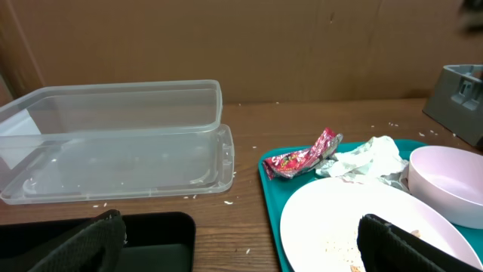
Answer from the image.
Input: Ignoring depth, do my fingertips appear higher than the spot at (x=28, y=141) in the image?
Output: No
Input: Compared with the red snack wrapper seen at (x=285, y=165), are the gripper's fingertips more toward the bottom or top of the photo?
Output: Bottom
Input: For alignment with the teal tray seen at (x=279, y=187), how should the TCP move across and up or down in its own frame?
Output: Right by 53 millimeters / down by 146 millimeters
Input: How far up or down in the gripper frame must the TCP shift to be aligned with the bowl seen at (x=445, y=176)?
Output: Down by 132 millimeters
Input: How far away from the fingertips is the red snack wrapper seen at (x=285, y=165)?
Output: Approximately 277 millimeters
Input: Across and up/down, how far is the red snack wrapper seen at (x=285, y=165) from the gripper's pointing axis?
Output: Right by 65 millimeters / down by 127 millimeters
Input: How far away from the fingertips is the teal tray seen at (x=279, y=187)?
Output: Approximately 262 millimeters
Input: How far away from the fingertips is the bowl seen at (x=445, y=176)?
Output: Approximately 389 millimeters
